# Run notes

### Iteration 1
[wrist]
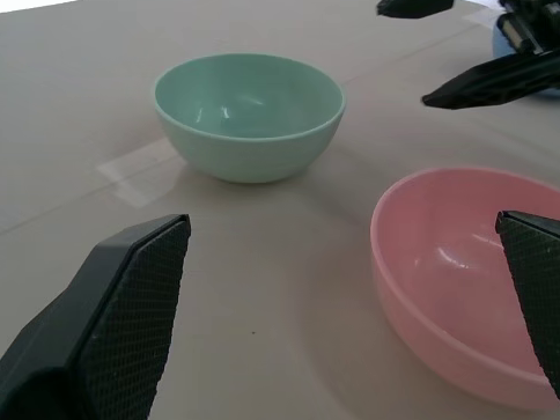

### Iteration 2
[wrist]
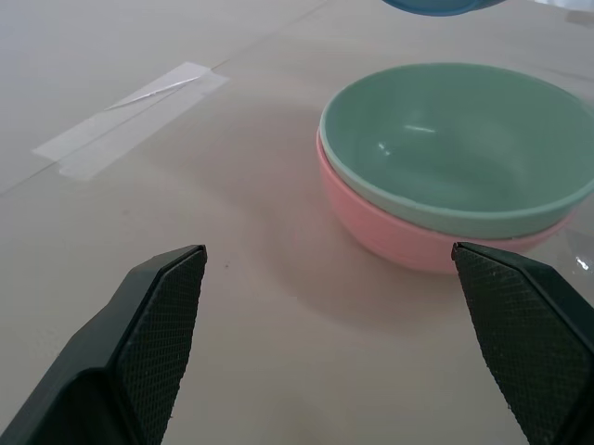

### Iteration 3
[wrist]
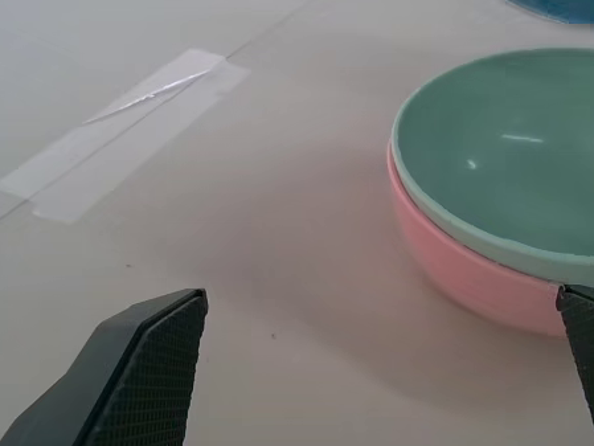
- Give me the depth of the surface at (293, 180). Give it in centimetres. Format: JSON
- {"answer_cm": 28.8}
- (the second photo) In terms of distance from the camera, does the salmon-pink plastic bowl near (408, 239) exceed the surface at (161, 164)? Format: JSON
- {"answer": false}
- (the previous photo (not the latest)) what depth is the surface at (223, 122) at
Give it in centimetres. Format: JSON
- {"answer_cm": 30.3}
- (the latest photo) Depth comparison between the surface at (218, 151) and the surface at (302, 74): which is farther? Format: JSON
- {"answer": "surface at (302, 74)"}
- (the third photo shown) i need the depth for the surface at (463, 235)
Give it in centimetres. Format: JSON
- {"answer_cm": 16.4}
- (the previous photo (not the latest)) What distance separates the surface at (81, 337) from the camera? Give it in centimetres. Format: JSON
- {"answer_cm": 6.1}
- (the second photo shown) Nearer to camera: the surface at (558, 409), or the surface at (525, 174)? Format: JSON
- {"answer": "surface at (558, 409)"}
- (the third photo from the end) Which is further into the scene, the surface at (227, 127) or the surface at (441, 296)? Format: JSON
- {"answer": "surface at (227, 127)"}
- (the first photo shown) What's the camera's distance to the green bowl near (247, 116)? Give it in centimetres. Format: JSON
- {"answer_cm": 37.4}
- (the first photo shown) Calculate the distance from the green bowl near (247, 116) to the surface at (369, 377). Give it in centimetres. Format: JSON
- {"answer_cm": 23.2}
